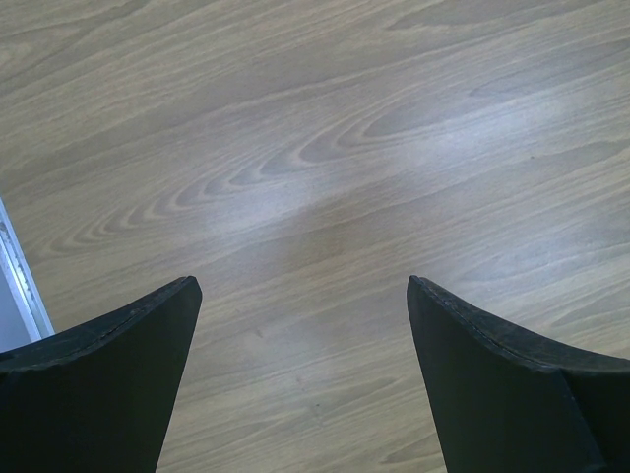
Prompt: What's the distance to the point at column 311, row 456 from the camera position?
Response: about 34.8 centimeters

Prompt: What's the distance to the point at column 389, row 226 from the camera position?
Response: about 33.1 centimeters

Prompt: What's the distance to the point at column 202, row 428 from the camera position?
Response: about 34.5 centimeters

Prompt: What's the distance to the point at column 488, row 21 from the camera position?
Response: about 31.8 centimeters

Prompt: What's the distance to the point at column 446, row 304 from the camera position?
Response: about 11.0 centimeters

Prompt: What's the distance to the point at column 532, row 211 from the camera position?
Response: about 33.1 centimeters

